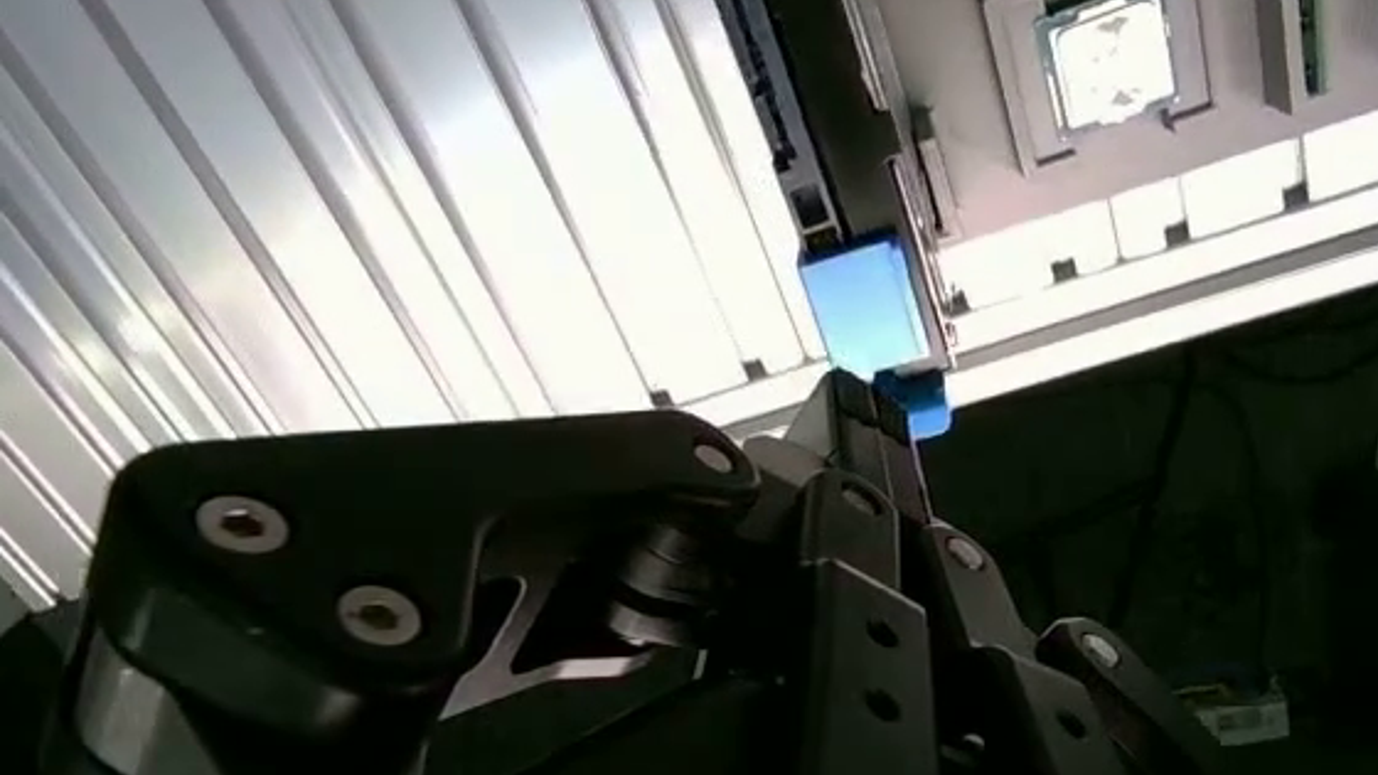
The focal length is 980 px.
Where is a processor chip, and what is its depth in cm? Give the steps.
Position in the image: (1108, 47)
Endpoints: (1047, 73), (1167, 45)
Size in the image = sqrt((1167 - 1047)^2 + (73 - 45)^2) = 123 px
True size: about 3.6 cm
Depth = focal length * true size / size in the image = 980 * 3.6 / 123 = 28.7 cm
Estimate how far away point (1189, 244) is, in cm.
34.1
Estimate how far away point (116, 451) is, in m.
0.414
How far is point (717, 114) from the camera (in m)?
0.326
